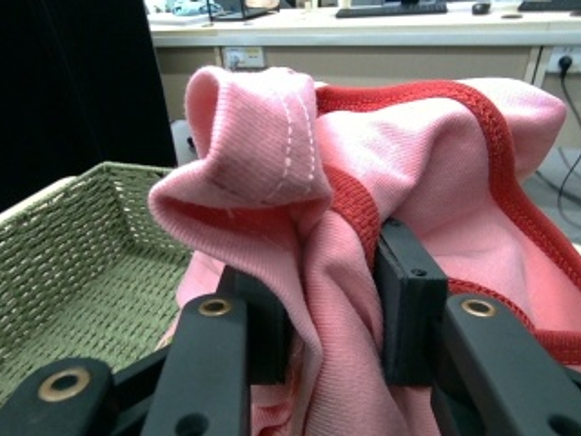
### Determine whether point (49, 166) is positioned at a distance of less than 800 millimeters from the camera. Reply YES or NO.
NO

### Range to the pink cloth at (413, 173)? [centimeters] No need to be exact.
9 centimeters

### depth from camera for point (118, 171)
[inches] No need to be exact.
17 inches

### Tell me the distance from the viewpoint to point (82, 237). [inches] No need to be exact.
17 inches

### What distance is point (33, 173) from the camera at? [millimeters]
1221 millimeters

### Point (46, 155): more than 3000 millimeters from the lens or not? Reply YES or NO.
NO

